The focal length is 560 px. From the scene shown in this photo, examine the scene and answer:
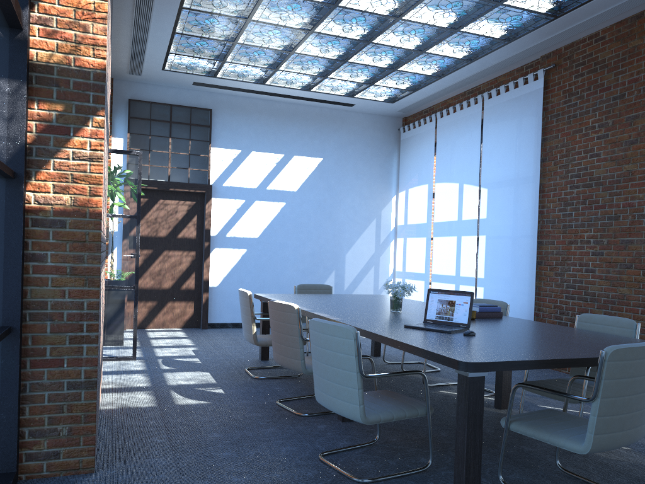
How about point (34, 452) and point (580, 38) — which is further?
point (580, 38)

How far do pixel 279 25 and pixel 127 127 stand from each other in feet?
11.8

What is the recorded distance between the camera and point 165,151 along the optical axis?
30.0 ft

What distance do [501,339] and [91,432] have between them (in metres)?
2.58

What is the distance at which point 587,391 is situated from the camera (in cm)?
403

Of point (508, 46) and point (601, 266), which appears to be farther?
point (508, 46)

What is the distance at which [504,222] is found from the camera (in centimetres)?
773

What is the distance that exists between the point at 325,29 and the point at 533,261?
3.88 m

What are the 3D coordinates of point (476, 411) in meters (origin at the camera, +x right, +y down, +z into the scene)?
(0.80, 0.76, 2.90)

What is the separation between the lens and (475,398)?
2.90 m

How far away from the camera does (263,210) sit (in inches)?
386

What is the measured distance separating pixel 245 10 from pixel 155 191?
3.89m

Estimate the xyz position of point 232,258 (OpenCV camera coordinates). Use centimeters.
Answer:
(-156, -10, 963)

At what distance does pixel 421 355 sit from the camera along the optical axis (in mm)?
3163

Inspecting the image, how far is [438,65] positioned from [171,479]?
259 inches

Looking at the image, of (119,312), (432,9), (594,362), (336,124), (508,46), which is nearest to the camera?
(594,362)

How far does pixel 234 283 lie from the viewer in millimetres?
9655

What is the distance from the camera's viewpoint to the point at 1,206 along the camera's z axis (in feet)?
9.53

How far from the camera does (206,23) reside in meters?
6.60

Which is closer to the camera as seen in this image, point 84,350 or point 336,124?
point 84,350

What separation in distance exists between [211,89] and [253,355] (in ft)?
15.3

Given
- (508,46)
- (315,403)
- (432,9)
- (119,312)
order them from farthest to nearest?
(508,46) → (119,312) → (432,9) → (315,403)

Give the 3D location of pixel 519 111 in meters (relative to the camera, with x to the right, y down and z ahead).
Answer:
(2.64, -2.05, 7.50)
